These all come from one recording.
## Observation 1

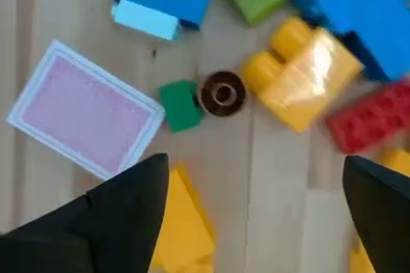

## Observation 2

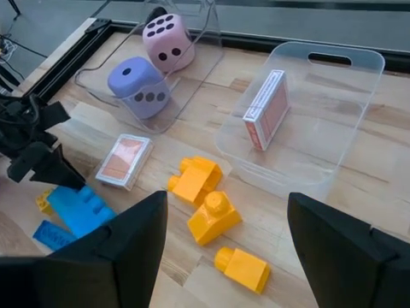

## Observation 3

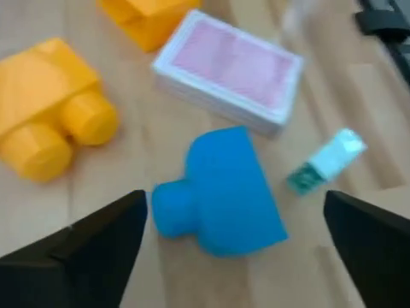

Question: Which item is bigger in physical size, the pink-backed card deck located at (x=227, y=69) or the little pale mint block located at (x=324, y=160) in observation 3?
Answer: the pink-backed card deck

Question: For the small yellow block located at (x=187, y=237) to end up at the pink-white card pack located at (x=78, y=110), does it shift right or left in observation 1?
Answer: left

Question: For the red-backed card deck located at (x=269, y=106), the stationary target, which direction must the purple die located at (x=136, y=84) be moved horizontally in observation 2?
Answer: right

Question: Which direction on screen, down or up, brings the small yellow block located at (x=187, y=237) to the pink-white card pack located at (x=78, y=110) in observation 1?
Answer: up

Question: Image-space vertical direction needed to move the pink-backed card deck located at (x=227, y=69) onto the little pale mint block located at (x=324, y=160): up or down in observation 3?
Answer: down

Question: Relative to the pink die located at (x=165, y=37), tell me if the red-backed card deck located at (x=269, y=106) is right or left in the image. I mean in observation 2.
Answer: right

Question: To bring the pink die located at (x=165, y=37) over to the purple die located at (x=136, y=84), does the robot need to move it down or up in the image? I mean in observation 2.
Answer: down

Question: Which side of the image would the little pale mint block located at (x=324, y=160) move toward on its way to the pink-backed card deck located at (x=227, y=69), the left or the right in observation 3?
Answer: left

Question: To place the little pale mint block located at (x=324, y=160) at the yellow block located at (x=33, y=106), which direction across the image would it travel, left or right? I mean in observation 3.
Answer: left

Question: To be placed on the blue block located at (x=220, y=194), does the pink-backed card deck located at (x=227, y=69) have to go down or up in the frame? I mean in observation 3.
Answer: down

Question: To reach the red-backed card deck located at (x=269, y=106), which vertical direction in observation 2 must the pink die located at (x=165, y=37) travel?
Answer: down

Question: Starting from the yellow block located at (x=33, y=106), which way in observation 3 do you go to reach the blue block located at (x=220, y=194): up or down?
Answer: down

